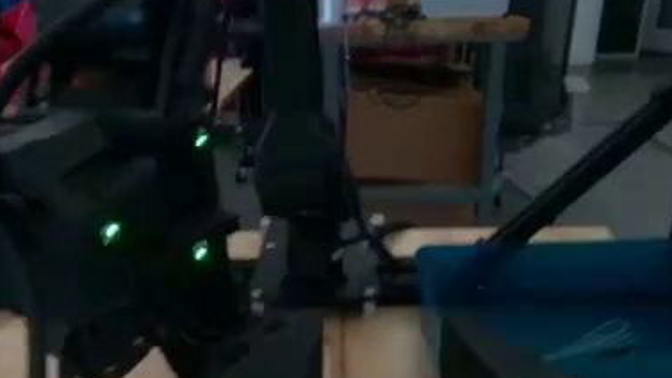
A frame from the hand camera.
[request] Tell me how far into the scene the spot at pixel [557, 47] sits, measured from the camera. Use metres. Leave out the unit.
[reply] 2.721
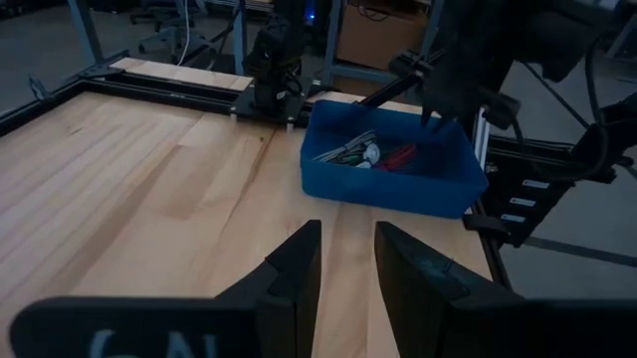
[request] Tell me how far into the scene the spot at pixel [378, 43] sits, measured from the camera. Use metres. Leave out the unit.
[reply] 1.967
